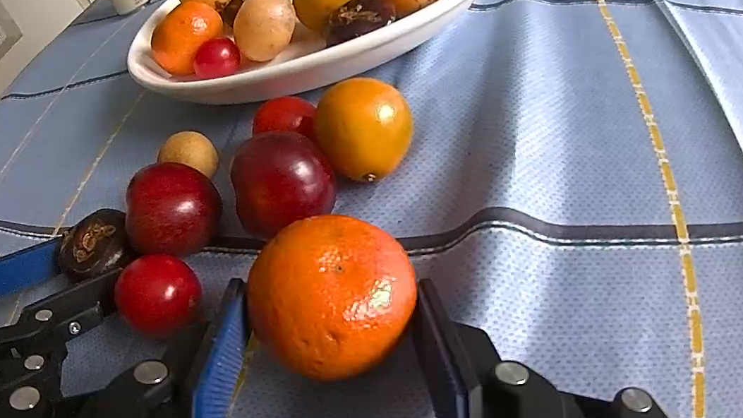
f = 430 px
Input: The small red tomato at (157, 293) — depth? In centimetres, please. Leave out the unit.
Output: 13.7
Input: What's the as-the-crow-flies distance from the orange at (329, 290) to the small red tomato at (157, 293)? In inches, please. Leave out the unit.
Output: 2.7
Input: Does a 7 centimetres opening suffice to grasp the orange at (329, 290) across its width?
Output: Yes.
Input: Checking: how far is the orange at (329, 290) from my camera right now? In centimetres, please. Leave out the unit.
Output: 10.2
